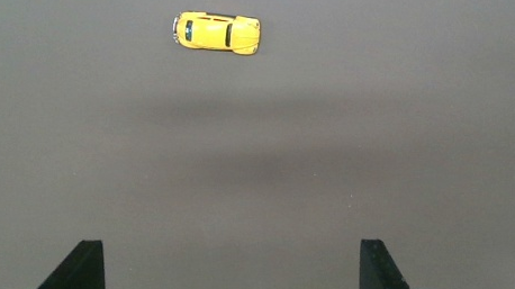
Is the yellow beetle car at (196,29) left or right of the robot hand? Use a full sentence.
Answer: The side of the gripper that the yellow beetle car at (196,29) is on is the left.
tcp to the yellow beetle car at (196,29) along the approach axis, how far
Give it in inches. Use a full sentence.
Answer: Only counting the approach direction, the yellow beetle car at (196,29) is forward of the fingertip plane by 15.0 inches.
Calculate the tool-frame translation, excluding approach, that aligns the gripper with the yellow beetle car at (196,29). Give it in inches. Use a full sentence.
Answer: To line the gripper up with the yellow beetle car at (196,29) in its own frame, it should move 2.7 inches to the left and 3.8 inches up.
